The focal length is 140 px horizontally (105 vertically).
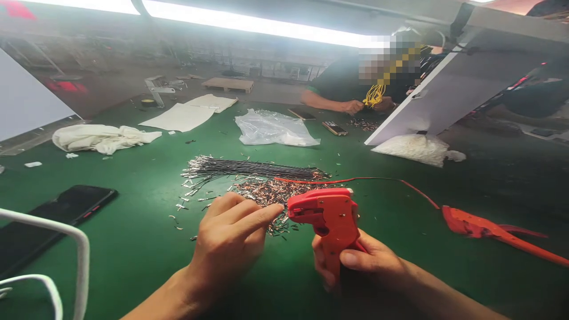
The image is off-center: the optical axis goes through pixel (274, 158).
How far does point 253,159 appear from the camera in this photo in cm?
38.3

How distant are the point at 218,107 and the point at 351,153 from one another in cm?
61.4

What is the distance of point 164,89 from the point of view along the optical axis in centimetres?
55.4

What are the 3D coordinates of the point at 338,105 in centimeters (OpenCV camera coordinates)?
(33.2, -36.8, 73.4)

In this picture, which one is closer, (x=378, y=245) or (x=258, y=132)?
(x=378, y=245)

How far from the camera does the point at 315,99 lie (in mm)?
779

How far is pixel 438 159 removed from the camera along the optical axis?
16.89 inches

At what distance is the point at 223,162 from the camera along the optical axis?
1.145 feet

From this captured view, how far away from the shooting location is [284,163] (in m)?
0.38

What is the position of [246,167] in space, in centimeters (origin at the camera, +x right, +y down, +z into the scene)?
(-6.9, 2.8, 34.0)

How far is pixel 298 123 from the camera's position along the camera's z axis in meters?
0.57

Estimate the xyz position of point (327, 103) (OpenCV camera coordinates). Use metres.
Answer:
(0.283, -0.395, 0.755)

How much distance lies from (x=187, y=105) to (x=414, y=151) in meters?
0.89

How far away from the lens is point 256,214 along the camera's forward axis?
5.26 inches

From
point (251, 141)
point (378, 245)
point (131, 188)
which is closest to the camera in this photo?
point (378, 245)

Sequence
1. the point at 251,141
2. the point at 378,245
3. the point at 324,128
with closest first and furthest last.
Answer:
the point at 378,245
the point at 251,141
the point at 324,128

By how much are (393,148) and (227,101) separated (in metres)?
0.76

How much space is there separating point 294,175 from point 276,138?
19.5 cm

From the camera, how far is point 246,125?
18.16 inches

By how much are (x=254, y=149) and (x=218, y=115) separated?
317 mm

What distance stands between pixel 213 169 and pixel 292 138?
10.09 inches
